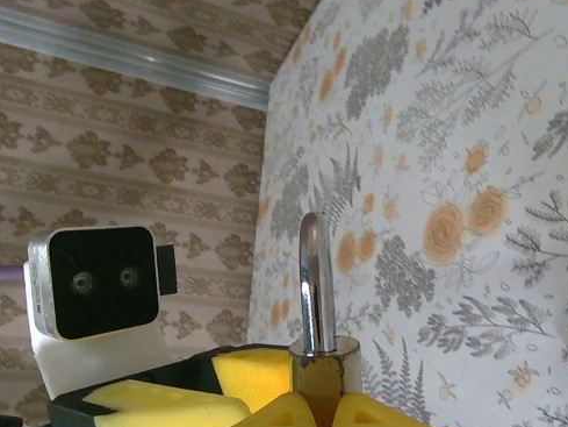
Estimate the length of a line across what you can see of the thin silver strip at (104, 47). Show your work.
Real span ≈ 5.4 cm
Endpoints: (100, 66), (108, 36)
Span in pixels = √((108 - 100)² + (66 - 36)²) = 31 px
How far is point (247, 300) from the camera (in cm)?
84.7
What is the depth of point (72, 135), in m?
0.775
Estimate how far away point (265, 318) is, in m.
0.664
